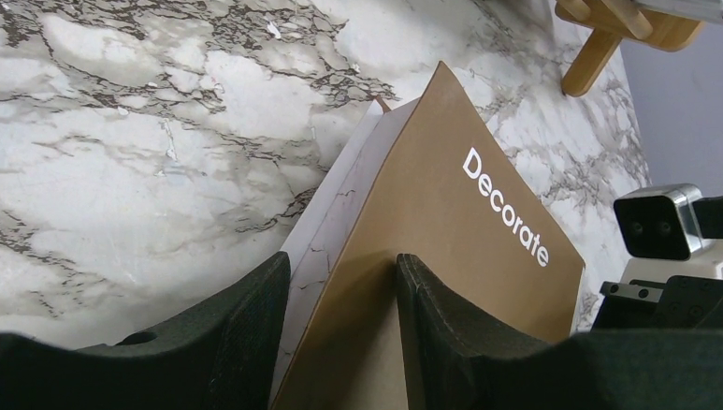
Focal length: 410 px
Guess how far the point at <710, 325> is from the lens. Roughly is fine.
About 17 cm.
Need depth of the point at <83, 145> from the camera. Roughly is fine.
It's 15 cm away.
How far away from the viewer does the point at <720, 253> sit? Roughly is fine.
22 cm.
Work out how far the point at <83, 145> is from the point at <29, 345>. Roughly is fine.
Estimated: 14 cm.
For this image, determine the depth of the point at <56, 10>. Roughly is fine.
Estimated at 15 cm.
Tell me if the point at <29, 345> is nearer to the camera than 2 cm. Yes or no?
No.
